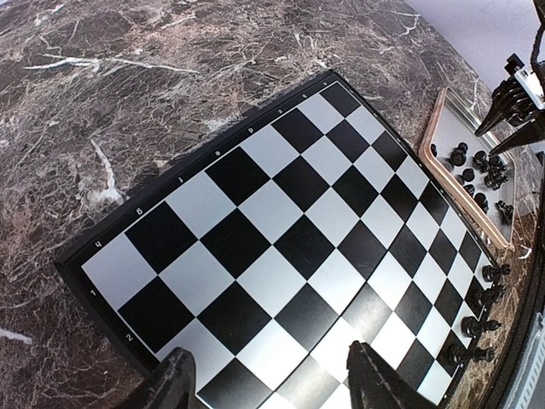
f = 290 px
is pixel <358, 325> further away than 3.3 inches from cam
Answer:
yes
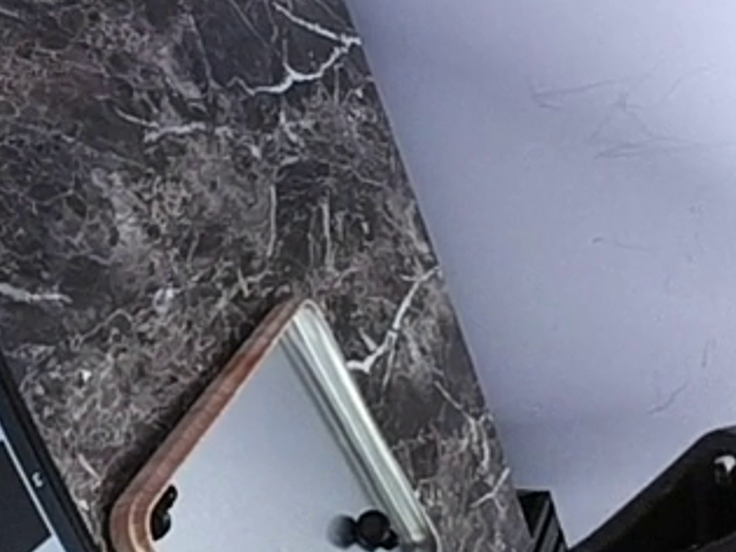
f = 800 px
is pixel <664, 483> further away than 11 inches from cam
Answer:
no
